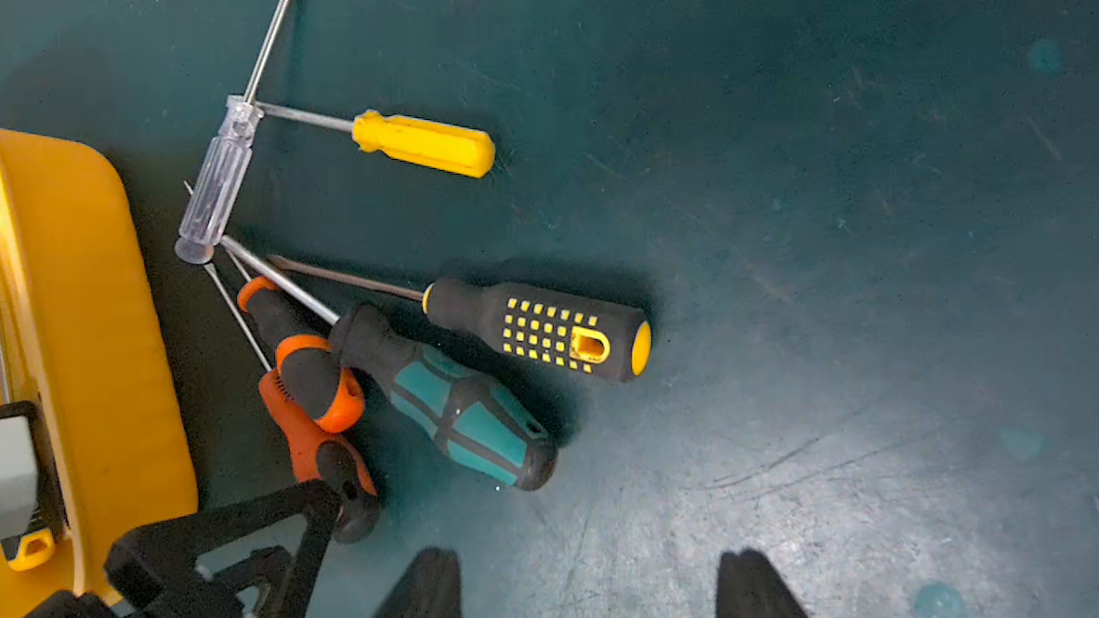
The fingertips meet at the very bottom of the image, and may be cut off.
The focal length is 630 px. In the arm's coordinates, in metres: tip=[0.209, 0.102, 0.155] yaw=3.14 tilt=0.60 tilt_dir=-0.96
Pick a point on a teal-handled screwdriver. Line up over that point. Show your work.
Teal-handled screwdriver: at (459, 406)
Spot straight below the gripper: (720, 393)
Offset right in the image ≈ -0.095 m
Offset up in the image ≈ -0.006 m
Image right, in the arm's axes = (cos(yaw), sin(yaw)) = (cos(3.14), sin(3.14)) = (-1.000, 0.002)
Image up, in the arm's axes = (-sin(yaw), cos(yaw)) = (-0.002, -1.000)
Move = offset right * image right + offset up * image up = -0.095 * (-1.000, 0.002) + (-0.006) * (-0.002, -1.000) = (0.095, 0.006) m
Target = tip + move = (0.209, 0.102) + (0.095, 0.006) = (0.304, 0.108) m
Distance to move = sqrt(0.095^2 + 0.006^2) = 0.095 m
Already lined up (within 0.02 m)? 0.095 >= 0.02, so no
